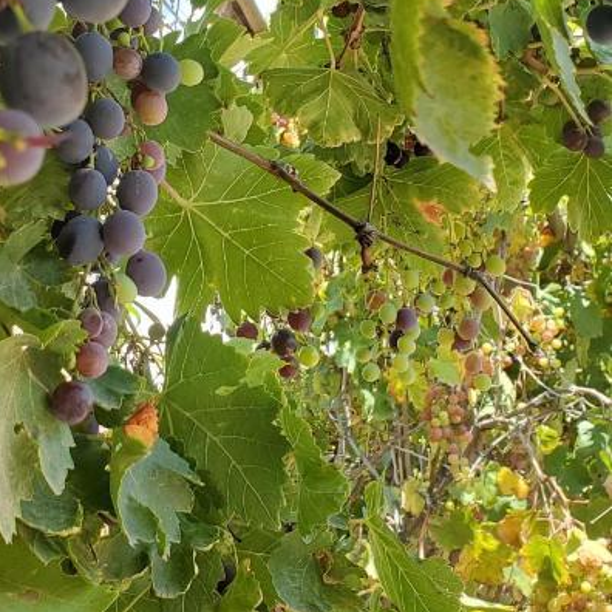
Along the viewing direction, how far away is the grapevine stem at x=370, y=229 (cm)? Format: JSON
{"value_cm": 72.9}
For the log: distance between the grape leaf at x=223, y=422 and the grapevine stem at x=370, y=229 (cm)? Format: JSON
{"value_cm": 14.2}
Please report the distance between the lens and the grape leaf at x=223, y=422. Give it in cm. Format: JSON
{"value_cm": 63.5}
